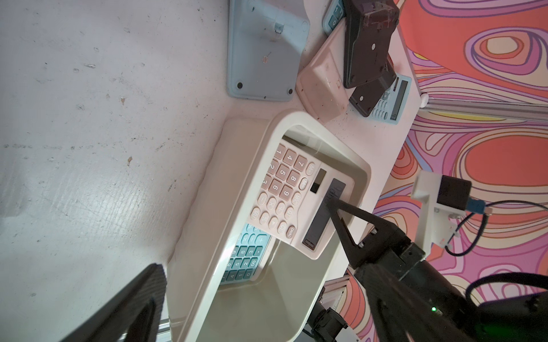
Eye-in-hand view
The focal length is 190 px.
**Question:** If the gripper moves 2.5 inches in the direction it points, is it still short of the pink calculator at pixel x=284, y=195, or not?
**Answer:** yes

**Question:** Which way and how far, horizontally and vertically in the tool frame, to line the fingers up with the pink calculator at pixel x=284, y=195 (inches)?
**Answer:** right: 0.5 inches, then down: 2.3 inches

